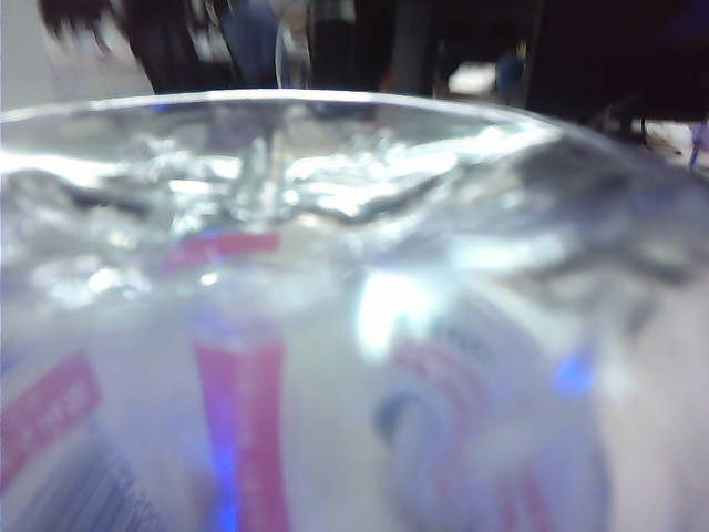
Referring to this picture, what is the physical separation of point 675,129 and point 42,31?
1.766m

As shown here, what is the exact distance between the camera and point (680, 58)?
1207 millimetres

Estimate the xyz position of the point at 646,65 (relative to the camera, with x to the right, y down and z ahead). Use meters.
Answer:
(0.658, -0.469, 1.176)

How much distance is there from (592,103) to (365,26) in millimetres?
570

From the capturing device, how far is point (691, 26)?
1182 mm

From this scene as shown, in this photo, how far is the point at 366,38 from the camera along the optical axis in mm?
953

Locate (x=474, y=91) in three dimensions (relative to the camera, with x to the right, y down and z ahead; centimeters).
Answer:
(28.2, -44.8, 128.3)

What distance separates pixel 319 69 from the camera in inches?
38.32

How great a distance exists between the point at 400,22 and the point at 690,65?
786mm

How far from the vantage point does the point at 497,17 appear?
3.926ft

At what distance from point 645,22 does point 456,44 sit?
1.376 feet

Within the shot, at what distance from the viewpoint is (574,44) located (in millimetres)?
1082

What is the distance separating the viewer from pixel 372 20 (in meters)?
0.942

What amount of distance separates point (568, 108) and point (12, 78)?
3.423ft

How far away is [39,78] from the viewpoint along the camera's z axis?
22.27 inches

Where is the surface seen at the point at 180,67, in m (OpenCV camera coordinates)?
(-0.689, -0.750, 1.893)

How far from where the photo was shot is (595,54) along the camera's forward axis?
3.646ft
